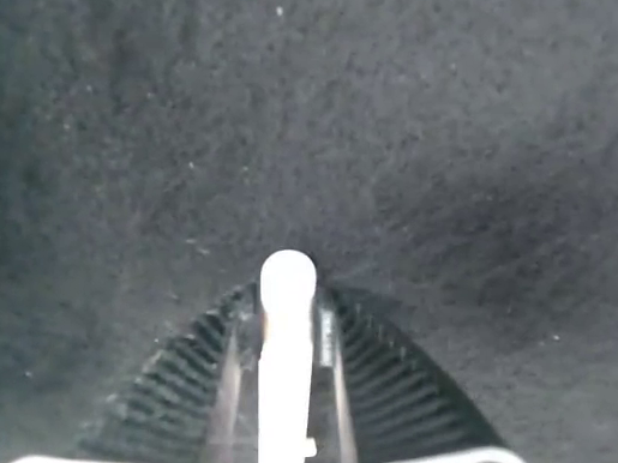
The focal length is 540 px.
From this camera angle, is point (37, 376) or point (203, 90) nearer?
point (203, 90)

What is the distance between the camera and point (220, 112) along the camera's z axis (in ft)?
0.352

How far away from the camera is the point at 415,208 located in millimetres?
113

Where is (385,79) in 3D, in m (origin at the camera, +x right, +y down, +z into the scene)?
(0.014, -0.028, 0.101)

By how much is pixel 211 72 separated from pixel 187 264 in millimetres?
45

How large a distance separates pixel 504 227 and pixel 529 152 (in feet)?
0.055

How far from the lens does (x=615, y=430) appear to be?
0.452 feet

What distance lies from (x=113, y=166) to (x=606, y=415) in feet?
0.438

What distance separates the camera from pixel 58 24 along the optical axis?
0.337 feet

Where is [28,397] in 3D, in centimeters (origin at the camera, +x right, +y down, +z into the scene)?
(-7.7, 4.6, 15.3)

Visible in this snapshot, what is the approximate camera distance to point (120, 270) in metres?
0.129

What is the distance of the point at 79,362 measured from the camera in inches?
5.68

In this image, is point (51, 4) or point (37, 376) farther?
point (37, 376)

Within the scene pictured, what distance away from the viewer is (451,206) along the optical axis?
112mm

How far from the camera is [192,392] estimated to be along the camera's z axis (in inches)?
3.74

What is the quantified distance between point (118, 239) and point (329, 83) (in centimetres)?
6.0

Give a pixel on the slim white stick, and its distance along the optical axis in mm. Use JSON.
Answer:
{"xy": [287, 404], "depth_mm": 137}
